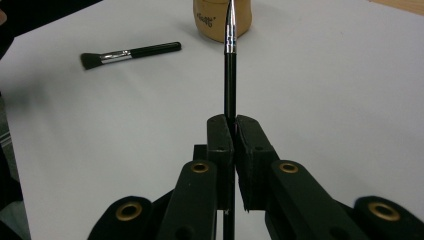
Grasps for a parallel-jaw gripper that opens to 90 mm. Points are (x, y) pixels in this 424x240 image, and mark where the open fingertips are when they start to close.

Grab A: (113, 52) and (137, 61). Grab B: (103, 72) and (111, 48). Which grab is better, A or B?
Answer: B

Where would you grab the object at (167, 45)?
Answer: [[124, 46], [125, 68]]

